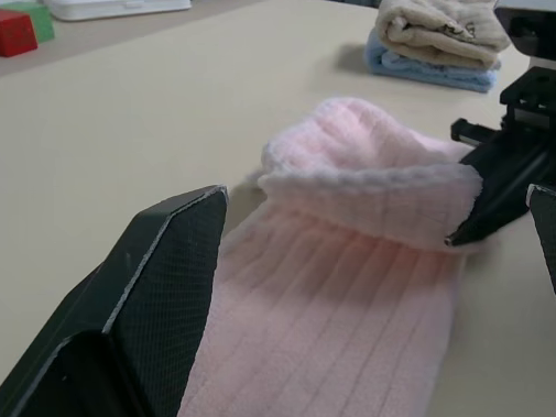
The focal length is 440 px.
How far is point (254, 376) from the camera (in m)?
0.167
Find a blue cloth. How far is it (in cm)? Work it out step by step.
Position in the image: (383, 62)
Endpoints: (366, 50), (493, 85)
Apparent size = √((493 - 366)² + (85 - 50)²) = 132 px
Physical size ≈ 15.2 cm
Distance from the camera = focal length · physical size / apparent size = 440 · 15.2 / 132 = 50.7 cm
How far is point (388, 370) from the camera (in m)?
0.176
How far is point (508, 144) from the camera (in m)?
0.213
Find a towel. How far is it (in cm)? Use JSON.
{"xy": [329, 322], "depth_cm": 19.3}
